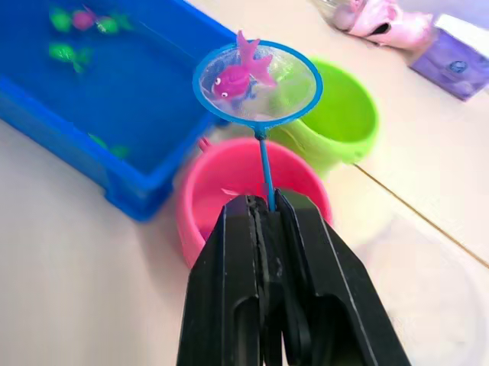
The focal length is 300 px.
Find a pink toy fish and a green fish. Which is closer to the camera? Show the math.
Pink toy fish: at (231, 84), depth ≈ 17.9 cm
Green fish: at (62, 52), depth ≈ 28.9 cm
Depths: 17.9 < 28.9
Answer: pink toy fish
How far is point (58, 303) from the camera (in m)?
0.22
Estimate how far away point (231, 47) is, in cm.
18.7
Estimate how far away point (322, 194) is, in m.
0.23
